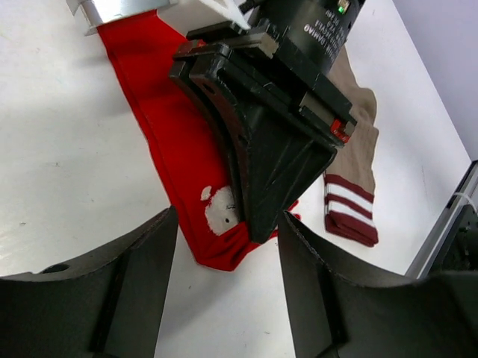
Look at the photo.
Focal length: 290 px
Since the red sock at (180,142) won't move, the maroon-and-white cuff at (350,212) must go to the left in the image to meet it.
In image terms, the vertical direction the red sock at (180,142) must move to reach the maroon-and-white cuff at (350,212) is down.
